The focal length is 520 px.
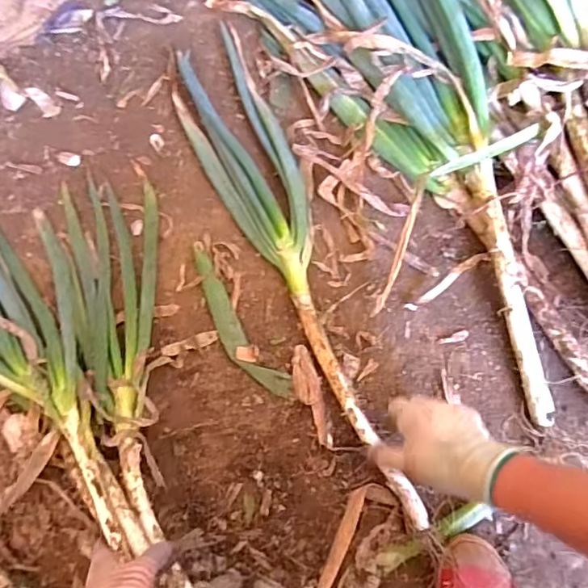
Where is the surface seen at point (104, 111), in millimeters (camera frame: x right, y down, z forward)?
(-275, -264, 749)

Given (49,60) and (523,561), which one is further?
(49,60)

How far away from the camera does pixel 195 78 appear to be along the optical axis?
735 millimetres

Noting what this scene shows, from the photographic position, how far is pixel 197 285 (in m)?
0.68

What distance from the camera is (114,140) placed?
0.74 meters

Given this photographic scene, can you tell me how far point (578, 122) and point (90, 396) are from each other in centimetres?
66.1

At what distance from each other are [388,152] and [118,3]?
1.581ft

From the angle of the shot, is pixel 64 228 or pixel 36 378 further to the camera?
pixel 64 228

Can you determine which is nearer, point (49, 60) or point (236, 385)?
point (236, 385)

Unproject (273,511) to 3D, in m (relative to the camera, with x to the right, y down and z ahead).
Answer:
(-0.024, 0.257, 0.609)

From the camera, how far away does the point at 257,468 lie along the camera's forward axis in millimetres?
622

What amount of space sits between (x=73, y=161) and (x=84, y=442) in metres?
0.40

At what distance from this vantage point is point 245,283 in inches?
26.92

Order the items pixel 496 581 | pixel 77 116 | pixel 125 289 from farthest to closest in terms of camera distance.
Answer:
pixel 77 116 > pixel 125 289 > pixel 496 581

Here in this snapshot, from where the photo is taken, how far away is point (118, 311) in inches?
25.88

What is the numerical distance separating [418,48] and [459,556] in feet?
2.03

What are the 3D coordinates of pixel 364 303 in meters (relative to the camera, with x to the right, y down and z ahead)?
(0.092, 0.012, 0.674)

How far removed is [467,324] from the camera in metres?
0.66

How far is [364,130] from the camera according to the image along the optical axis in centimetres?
70.5

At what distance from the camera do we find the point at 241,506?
611mm

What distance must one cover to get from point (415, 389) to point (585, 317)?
230 mm

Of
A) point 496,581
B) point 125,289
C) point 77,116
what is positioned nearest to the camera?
point 496,581

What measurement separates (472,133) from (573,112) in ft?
0.38
